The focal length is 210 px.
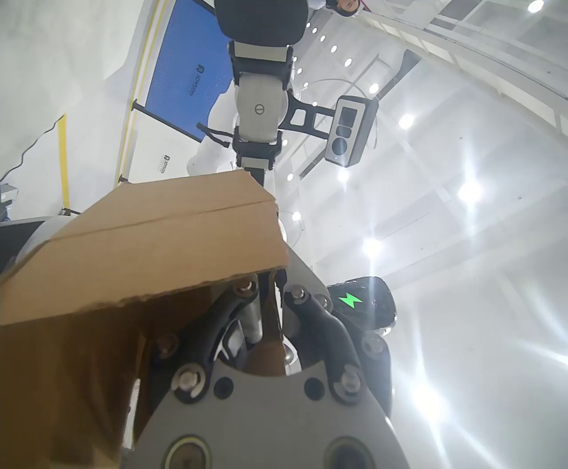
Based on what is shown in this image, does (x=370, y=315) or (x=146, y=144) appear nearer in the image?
(x=370, y=315)

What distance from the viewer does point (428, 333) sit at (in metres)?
3.472

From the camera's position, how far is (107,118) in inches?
81.97

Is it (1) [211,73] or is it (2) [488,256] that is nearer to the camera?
(1) [211,73]

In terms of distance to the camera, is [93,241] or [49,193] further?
[49,193]

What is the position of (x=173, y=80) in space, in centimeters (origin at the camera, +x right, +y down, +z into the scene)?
(-118.2, -190.5, 247.0)

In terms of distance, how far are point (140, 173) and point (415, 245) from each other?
4.998m

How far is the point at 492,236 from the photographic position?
318.0 centimetres

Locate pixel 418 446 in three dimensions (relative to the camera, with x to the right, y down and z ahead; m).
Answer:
(2.308, 3.264, 3.008)

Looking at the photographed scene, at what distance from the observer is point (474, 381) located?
2.934 metres

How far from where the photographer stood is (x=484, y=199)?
327.5 centimetres

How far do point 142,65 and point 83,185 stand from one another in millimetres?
1521

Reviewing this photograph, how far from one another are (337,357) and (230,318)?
0.041 meters

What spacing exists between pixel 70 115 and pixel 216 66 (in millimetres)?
1653

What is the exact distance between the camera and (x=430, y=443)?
2.951 metres

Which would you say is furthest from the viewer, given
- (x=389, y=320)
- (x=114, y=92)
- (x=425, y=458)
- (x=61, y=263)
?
(x=425, y=458)

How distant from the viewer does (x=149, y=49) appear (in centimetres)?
222.5

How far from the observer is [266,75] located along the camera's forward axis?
0.170m

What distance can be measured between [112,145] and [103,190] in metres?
0.716

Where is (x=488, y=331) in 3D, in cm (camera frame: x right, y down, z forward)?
(329.9, 140.9, 297.8)

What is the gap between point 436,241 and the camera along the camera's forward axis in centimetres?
365.6

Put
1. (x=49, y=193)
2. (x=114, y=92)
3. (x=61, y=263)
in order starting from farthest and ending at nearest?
(x=114, y=92) → (x=49, y=193) → (x=61, y=263)

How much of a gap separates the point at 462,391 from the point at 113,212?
481.5 cm
